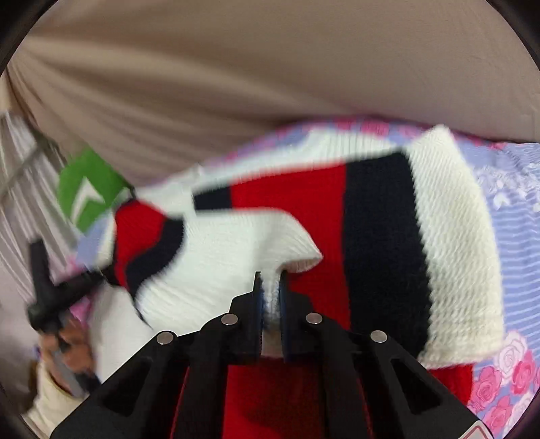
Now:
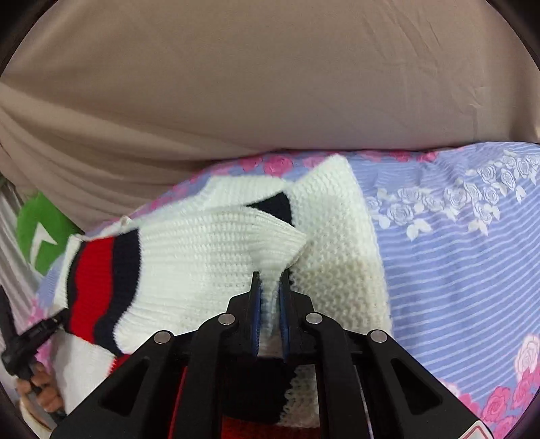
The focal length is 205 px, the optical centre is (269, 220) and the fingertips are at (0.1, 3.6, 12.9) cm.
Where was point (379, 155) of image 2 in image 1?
[461, 136]
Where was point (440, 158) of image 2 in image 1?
[507, 148]
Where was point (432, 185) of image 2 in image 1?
[505, 168]
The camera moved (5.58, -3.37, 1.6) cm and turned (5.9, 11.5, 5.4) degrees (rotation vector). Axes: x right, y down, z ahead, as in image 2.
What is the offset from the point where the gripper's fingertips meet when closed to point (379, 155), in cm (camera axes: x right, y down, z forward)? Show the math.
In image 1: (461, 136)
Lens distortion: too large to triangulate
Depth by eye ≈ 23.2 cm
Right of the camera ≈ 14.3 cm
Down from the camera ≈ -8.5 cm
Offset = (right, down, depth) − fingertips = (14.3, -8.5, 23.2) − (0.1, 3.6, 12.9) = (14.2, -12.1, 10.3) cm
Between the fingers? no
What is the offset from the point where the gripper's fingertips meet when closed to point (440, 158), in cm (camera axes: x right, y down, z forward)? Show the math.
In image 1: (507, 148)
Lens distortion: too large to triangulate
Depth by eye ≈ 18.4 cm
Right of the camera ≈ 21.7 cm
Down from the camera ≈ -7.9 cm
Offset = (right, down, depth) − fingertips = (21.7, -7.9, 18.4) − (0.1, 3.6, 12.9) = (21.6, -11.5, 5.5) cm
Between the fingers? no
